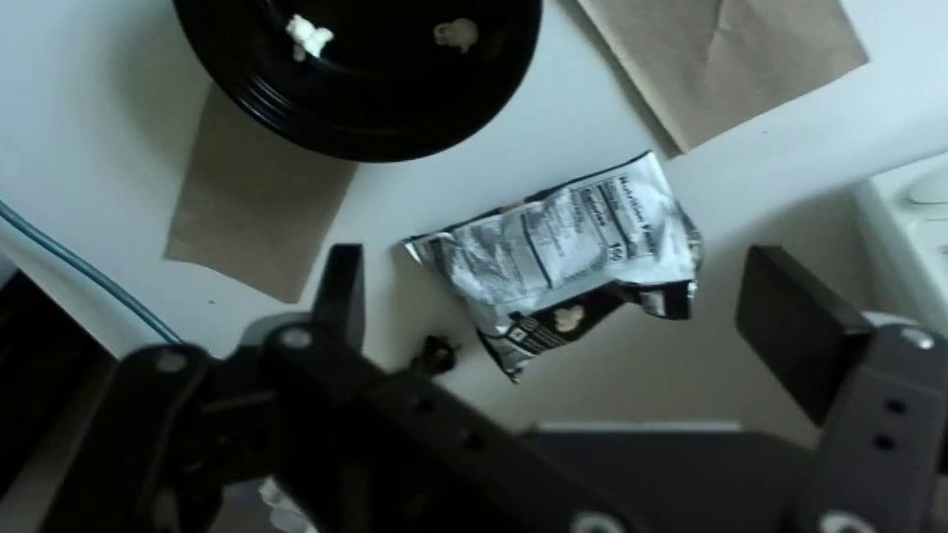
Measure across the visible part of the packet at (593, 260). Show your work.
Physical span ≈ 15.0 cm
Edges: (465, 308), (693, 224)
Span in the image = sqrt((693 - 465)^2 + (308 - 224)^2) = 243 px
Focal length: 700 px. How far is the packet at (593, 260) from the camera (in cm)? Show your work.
Depth = focal length * physical span / span in the image = 700 * 15.0 / 243 = 43.2 cm
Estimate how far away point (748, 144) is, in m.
0.41
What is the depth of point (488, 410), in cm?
60.0
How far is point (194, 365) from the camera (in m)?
0.11
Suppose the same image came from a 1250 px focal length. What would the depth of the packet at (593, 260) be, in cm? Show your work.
Depth = focal length * physical span / span in the image = 1250 * 15.0 / 243 = 77.2 cm
